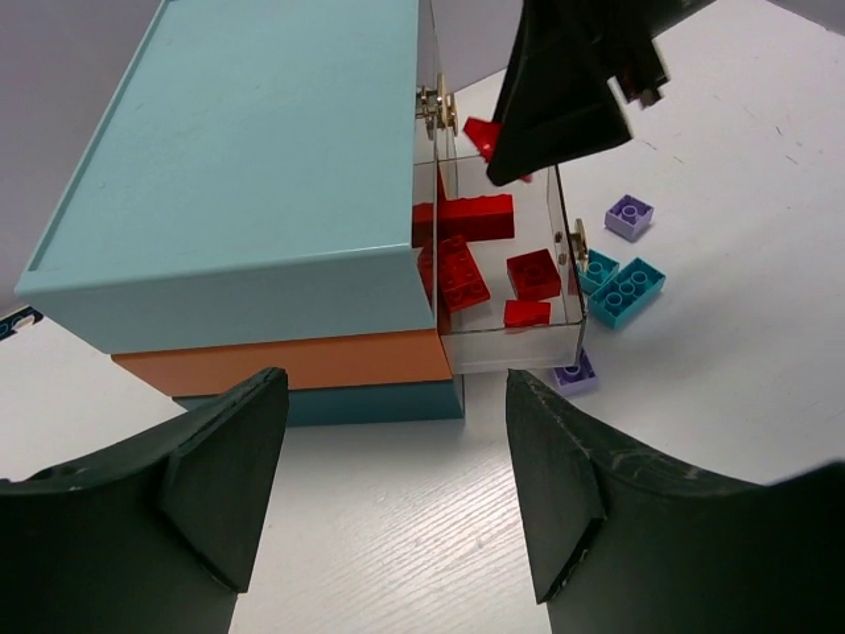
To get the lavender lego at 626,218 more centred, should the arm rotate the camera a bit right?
Yes.
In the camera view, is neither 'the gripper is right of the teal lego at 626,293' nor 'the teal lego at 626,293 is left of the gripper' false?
No.
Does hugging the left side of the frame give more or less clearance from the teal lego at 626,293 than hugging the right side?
More.
